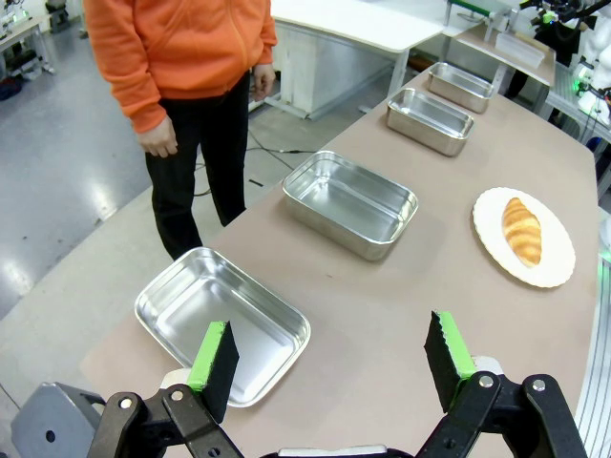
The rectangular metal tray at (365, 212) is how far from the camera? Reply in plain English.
Roughly 542 mm from the viewpoint.
